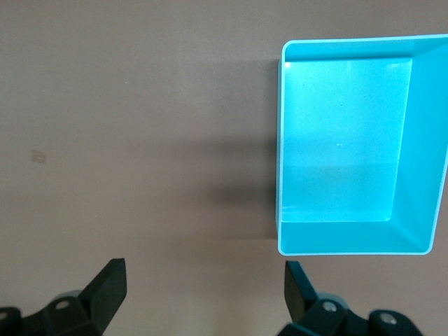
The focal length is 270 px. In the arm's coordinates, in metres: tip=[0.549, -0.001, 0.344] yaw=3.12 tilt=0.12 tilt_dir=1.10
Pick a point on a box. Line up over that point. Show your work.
Box: pixel (422, 139)
Where the gripper would land: (228, 159)
Offset right in the image ≈ 0.313 m
Offset up in the image ≈ 0.044 m
Image right, in the arm's axes = (cos(yaw), sin(yaw)) = (cos(3.12), sin(3.12)) = (-1.000, 0.022)
Image up, in the arm's axes = (-sin(yaw), cos(yaw)) = (-0.022, -1.000)
Move = offset right × image right + offset up × image up = 0.313 × (-1.000, 0.022) + 0.044 × (-0.022, -1.000) = (-0.314, -0.037) m
Target = tip + move = (0.549, -0.001) + (-0.314, -0.037) = (0.235, -0.038) m
Distance to move = √((-0.314)² + (-0.037)²) = 0.316 m
Lined up to begin with (within 0.02 m)? 0.316 ≥ 0.02, so no
